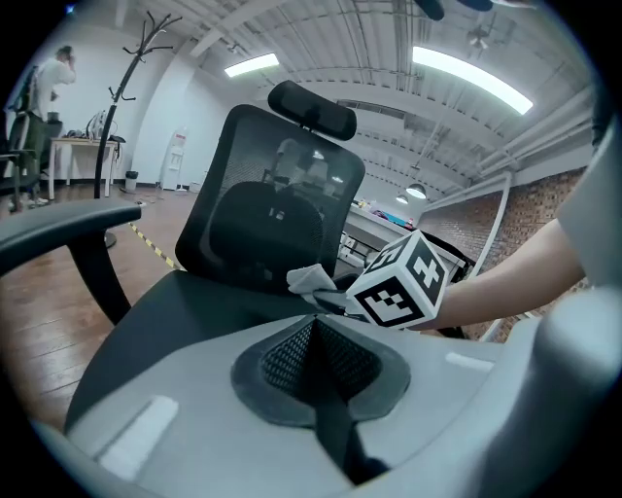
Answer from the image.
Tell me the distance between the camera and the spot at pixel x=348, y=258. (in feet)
about 7.9ft
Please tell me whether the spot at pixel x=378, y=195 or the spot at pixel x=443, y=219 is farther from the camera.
the spot at pixel x=378, y=195
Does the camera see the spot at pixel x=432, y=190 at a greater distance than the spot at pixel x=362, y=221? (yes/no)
yes
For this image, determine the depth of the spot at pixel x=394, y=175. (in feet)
about 15.1ft
